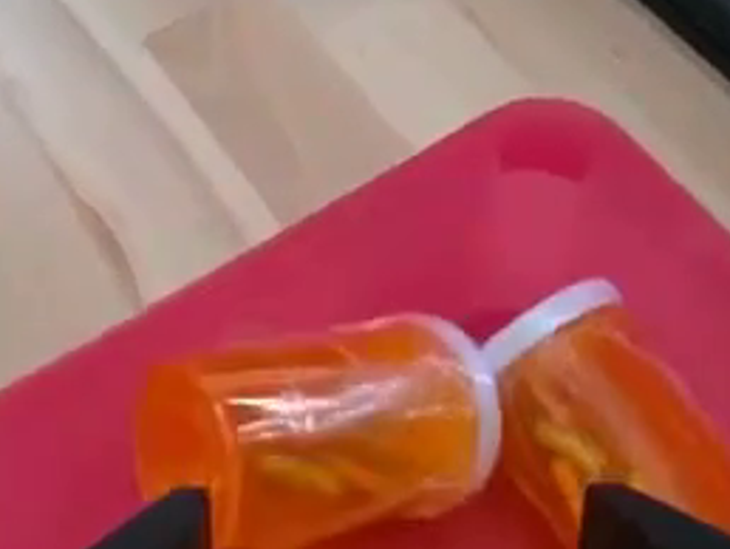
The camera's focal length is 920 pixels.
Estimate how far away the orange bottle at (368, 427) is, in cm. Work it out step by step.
True size ≈ 7.4 cm
Opposite edges: (140, 470), (496, 403)
Size in the image = √((496 − 140)² + (470 − 403)²) = 362 px
Depth = focal length × true size ÷ size in the image = 920 × 7.4 ÷ 362 = 18.8 cm
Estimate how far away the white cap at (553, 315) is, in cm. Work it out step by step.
True size ≈ 3.5 cm
Opposite edges: (484, 359), (609, 282)
Size in the image = √((609 − 484)² + (359 − 282)²) = 147 px
Depth = focal length × true size ÷ size in the image = 920 × 3.5 ÷ 147 = 21.9 cm
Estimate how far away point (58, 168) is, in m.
0.280
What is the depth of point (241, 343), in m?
0.201
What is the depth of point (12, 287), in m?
0.260
